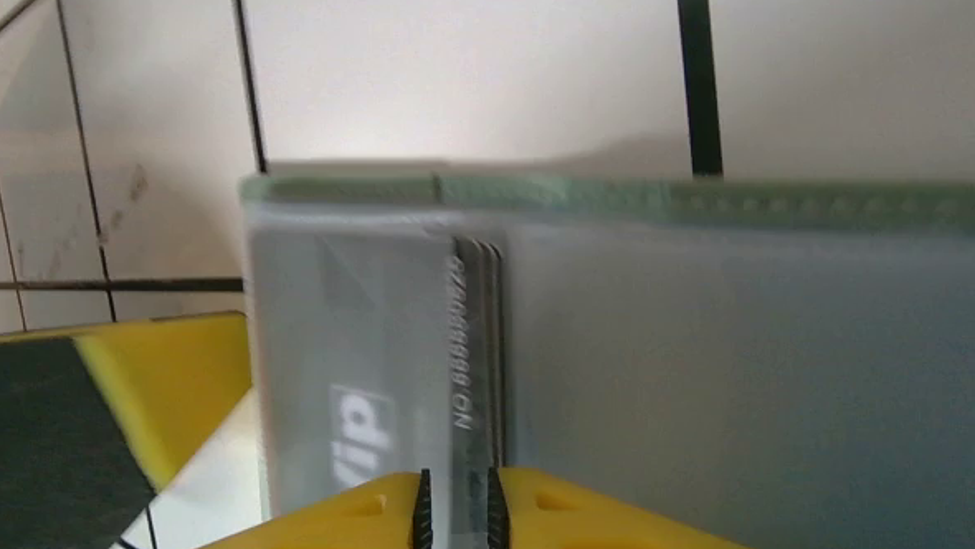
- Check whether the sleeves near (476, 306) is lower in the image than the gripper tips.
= no
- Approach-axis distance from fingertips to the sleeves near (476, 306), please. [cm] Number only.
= 2.1
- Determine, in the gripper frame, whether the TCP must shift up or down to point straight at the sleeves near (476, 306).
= up
